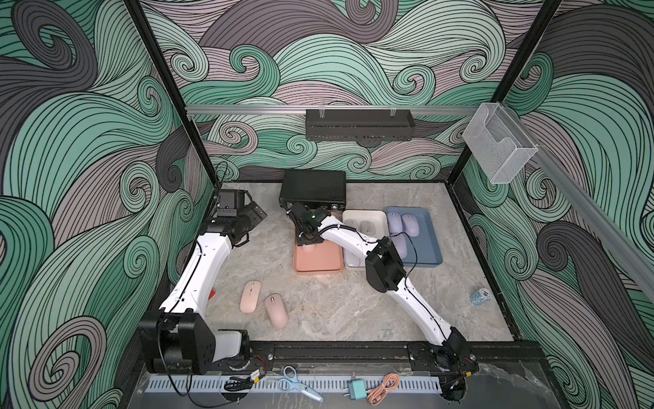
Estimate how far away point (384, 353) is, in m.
0.77
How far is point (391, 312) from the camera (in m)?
0.84
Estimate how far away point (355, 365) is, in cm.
73.4
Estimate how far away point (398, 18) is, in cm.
76.4
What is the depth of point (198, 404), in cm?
66.6
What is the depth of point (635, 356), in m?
0.54
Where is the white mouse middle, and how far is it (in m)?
(354, 223), 1.055 m
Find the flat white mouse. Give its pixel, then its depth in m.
(351, 259), 0.950 m
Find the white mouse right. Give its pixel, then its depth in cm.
(367, 227), 103.2 cm
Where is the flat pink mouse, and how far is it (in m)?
(249, 300), 0.851 m
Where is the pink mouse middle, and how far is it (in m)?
(277, 311), 0.819 m
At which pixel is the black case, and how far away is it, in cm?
(327, 188), 116.2 cm
